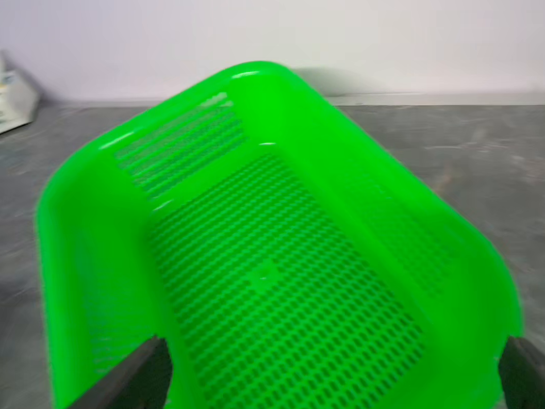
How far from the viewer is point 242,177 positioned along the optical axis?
439 millimetres

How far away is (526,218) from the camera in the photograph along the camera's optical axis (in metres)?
0.304

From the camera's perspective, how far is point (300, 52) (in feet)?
1.493

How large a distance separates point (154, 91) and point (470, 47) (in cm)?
48.0

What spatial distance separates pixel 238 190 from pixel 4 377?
0.863ft

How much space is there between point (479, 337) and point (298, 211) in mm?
211

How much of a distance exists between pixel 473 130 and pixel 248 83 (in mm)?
271

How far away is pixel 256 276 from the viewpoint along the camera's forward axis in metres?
0.361

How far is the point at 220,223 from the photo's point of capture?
41.0 cm

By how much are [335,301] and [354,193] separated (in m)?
0.093

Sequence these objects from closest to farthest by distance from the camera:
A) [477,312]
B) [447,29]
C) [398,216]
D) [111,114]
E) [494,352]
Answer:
[494,352] → [477,312] → [398,216] → [447,29] → [111,114]

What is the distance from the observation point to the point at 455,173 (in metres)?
0.354

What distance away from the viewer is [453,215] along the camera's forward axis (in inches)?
8.90

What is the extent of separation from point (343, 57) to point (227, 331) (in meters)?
0.333

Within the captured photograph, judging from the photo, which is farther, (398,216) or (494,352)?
(398,216)

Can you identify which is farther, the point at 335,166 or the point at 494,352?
the point at 335,166

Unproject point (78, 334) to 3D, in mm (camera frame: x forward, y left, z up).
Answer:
(273, 127, -80)

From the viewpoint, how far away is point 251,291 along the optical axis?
1.166 ft

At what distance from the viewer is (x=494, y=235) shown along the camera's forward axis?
1.006 ft

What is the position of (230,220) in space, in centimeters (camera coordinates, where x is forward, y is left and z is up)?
(40.8, 4.4, -1.5)

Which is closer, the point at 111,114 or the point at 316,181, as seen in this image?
the point at 316,181

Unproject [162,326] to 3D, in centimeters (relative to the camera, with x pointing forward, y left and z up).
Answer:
(35.3, 9.5, -10.1)

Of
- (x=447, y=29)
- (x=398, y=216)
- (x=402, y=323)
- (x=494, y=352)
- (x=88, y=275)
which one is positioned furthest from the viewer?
(x=447, y=29)
